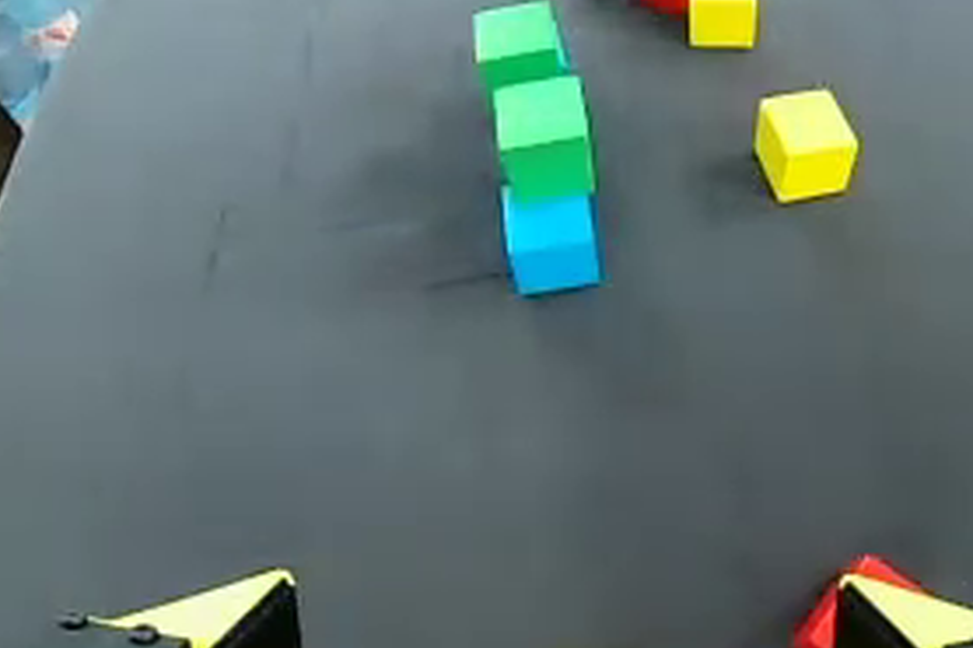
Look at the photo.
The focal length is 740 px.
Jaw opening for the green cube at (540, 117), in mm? 30mm
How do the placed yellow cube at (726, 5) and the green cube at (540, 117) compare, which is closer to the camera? The green cube
